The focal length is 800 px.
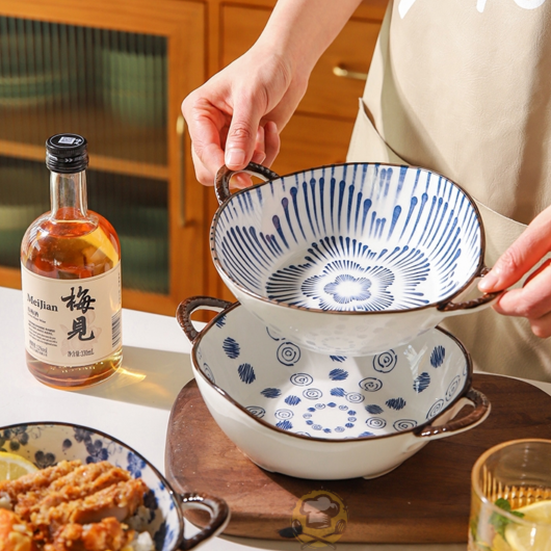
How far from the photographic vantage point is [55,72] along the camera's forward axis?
6.52 feet

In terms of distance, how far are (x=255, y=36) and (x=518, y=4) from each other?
93 cm

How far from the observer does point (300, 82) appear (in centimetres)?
105

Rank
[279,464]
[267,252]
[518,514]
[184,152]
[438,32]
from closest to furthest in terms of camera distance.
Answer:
[518,514]
[279,464]
[267,252]
[438,32]
[184,152]

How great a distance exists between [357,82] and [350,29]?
4.4 inches

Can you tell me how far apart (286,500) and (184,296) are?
1419 mm

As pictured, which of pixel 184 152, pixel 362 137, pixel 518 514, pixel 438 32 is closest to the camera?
pixel 518 514

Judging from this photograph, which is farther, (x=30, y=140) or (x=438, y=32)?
(x=30, y=140)

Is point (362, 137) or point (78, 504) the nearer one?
point (78, 504)

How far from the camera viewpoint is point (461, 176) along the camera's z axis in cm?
97

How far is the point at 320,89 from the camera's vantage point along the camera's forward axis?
5.75 feet

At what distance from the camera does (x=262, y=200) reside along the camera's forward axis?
2.65ft

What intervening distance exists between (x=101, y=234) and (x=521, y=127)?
1.57 ft

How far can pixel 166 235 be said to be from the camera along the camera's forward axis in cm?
205

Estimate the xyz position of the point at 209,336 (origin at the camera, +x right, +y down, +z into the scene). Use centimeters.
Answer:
(-7, 6, 79)

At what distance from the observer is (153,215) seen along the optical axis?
2049 mm

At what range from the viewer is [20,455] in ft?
2.08

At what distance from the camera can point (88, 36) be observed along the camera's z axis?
190cm

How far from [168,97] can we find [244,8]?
11.5 inches

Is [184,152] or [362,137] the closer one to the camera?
[362,137]

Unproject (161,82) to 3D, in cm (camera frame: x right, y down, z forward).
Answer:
(-27, -45, 189)

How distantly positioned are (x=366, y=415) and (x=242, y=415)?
0.60 feet

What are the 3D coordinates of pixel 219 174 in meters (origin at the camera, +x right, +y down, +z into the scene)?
(-0.06, -0.11, 0.83)
